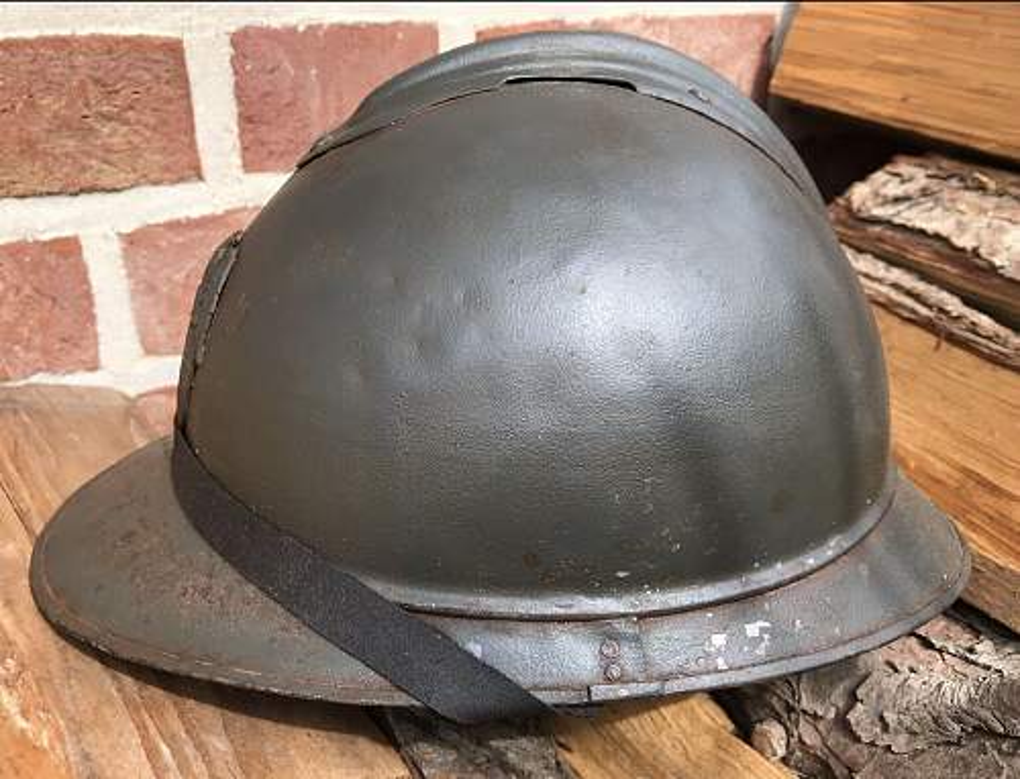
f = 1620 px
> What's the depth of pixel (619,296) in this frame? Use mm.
455 mm, roughly.
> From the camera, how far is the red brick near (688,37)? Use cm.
Its depth is about 71.7 cm.
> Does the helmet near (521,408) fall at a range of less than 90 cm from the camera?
Yes.
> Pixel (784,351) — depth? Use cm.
47.1 cm or so.
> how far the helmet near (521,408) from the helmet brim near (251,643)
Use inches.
It comes to 4.1 in.
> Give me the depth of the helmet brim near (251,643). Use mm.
Around 468 mm.
